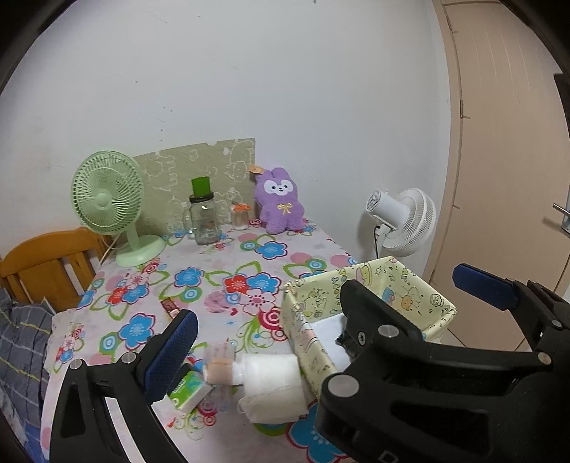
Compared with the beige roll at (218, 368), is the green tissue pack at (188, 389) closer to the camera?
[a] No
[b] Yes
b

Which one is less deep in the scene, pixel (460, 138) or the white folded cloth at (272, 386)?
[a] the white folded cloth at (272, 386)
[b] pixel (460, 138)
a

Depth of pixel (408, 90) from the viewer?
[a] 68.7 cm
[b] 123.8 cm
a

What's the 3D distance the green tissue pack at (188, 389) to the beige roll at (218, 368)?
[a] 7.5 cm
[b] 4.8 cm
b

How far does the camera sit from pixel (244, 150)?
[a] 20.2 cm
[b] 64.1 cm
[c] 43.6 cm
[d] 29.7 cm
b

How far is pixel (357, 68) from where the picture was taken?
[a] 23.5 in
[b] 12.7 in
a

